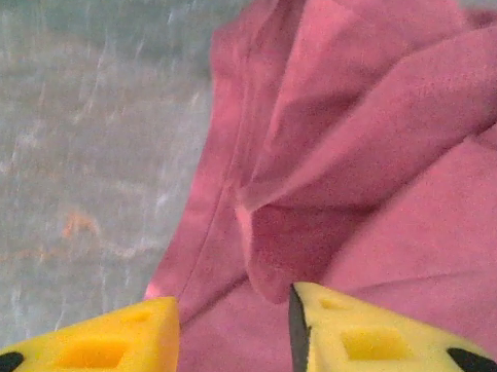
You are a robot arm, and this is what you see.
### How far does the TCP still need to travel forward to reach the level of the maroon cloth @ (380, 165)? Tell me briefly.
Estimated 9 centimeters.

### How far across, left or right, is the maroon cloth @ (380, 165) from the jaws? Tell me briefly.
6 centimeters to the right, roughly.

